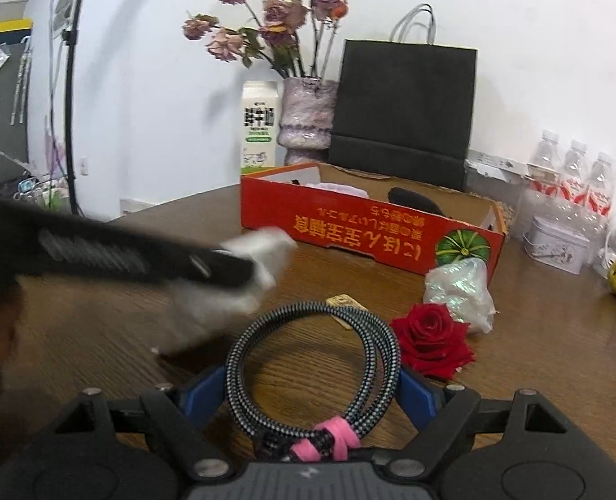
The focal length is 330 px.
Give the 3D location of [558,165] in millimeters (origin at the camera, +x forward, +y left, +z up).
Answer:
(486, -470, 179)

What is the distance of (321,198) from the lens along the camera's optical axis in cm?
37.9

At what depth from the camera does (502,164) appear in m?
0.464

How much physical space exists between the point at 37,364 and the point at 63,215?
0.194 meters

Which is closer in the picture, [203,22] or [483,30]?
[483,30]

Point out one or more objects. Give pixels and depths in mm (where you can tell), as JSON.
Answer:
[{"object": "open red cardboard box", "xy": [368, 233], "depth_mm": 367}, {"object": "coiled braided cable", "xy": [382, 340]}, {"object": "small tan block", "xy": [343, 301]}, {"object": "red rose", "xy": [431, 336], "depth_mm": 192}, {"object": "cloth", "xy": [259, 246], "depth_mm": 179}]

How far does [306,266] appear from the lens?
13.86 inches

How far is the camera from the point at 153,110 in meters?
0.997

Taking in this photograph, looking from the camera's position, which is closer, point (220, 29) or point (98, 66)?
point (220, 29)

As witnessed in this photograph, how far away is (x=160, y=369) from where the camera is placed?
19.2cm

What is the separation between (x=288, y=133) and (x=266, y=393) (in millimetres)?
557

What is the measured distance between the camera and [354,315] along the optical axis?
14.5 cm

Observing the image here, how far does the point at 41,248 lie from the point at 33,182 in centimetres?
225.9

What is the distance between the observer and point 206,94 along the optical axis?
871 mm

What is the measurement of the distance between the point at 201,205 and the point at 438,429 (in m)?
0.549

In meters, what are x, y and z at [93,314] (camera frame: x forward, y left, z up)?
(0.239, 0.184, -0.050)

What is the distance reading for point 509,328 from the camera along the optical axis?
266 mm
